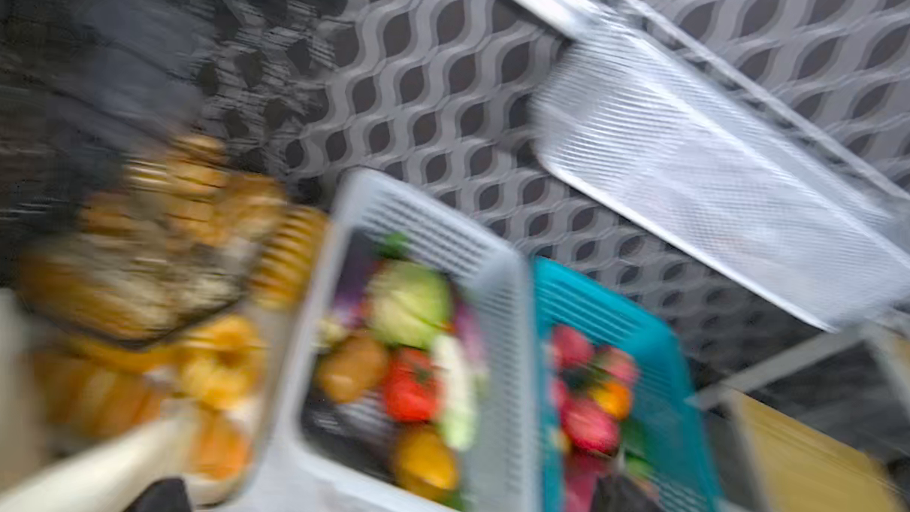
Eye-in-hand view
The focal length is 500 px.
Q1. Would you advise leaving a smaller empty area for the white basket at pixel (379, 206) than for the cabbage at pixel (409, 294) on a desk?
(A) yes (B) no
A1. B

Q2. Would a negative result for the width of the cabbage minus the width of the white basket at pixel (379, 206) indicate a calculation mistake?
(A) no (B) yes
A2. A

